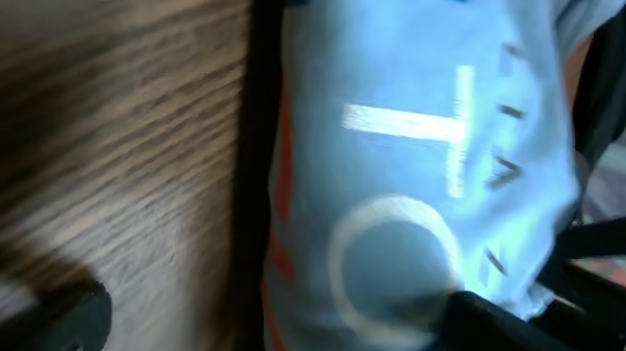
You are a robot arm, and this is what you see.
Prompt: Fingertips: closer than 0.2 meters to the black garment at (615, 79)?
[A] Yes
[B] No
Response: [B] No

